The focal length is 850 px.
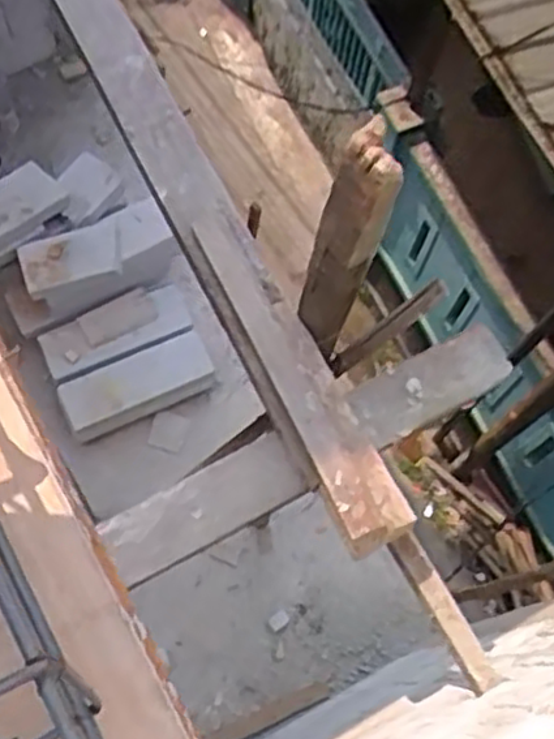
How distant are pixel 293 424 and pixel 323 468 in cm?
8.7

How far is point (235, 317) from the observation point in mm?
1426

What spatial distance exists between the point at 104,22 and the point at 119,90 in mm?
126

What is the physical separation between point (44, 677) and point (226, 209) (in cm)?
119.7

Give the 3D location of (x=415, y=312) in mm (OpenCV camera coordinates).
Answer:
(246, -100, 1537)

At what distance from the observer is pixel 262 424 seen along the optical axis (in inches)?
59.46

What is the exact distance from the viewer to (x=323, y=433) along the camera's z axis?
1319mm

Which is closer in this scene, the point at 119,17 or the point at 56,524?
the point at 56,524

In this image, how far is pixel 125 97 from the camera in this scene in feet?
5.283

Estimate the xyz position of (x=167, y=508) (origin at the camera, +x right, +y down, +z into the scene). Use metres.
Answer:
(-0.179, 0.229, 1.366)

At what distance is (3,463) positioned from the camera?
523mm

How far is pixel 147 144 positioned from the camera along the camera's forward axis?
1582 millimetres

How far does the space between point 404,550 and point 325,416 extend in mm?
306

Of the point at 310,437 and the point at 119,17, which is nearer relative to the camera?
the point at 310,437

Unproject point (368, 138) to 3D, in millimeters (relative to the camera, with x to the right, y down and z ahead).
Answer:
(103, -261, 1001)

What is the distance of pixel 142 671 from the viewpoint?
0.483 metres

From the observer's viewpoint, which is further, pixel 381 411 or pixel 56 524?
pixel 381 411

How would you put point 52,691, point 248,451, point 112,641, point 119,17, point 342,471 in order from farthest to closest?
point 119,17 → point 248,451 → point 342,471 → point 112,641 → point 52,691

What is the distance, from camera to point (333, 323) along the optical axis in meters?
1.372

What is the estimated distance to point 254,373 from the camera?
1418 mm

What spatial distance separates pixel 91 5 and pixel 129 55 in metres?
0.150

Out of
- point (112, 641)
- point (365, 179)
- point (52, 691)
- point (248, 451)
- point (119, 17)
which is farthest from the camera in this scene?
point (119, 17)

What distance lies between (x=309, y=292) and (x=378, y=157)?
391 millimetres
